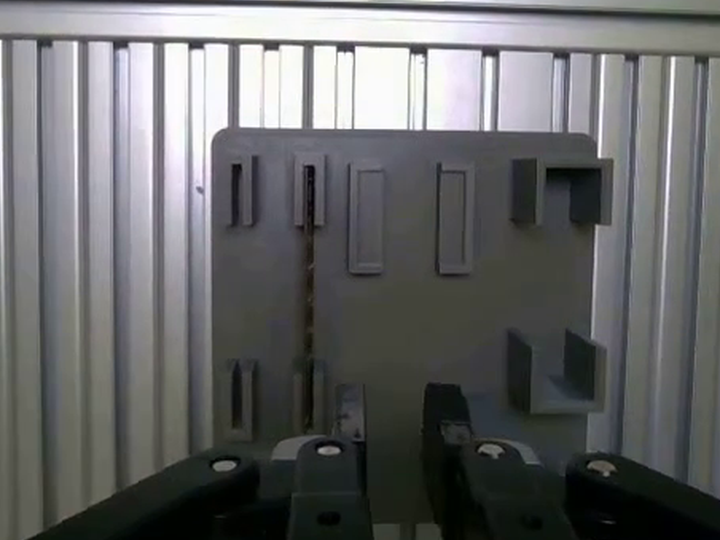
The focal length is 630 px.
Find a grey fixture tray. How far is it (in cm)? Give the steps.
Position in the image: (454, 236)
Opposite edges: (407, 520), (412, 133)
Size in pixels = √((412 - 407)² + (520 - 133)²) = 387 px
Real size ≈ 21.3 cm
Distance from the camera = focal length · real size / size in pixels = 630 · 21.3 / 387 = 34.7 cm
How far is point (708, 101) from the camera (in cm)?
34.7
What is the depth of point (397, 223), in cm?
33.4
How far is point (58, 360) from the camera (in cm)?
33.8
